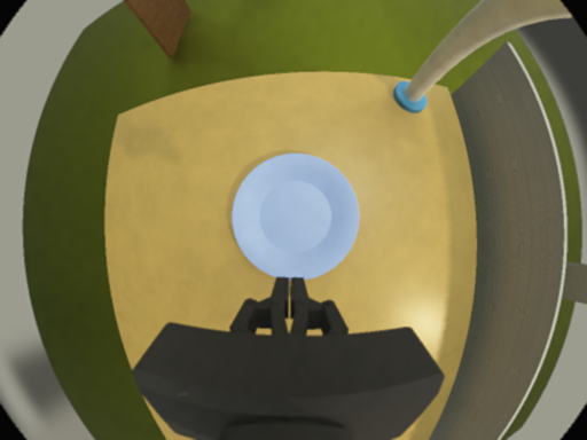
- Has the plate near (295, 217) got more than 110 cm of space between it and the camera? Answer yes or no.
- No.
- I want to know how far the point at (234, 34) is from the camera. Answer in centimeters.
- 133 cm.
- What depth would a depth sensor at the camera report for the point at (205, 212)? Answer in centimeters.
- 43 cm.
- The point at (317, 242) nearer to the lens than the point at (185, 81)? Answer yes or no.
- Yes.
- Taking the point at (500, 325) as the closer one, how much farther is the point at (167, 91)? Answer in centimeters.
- 102 cm.
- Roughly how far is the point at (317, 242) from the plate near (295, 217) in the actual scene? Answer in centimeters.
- 7 cm.
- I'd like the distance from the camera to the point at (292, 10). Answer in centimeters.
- 132 cm.
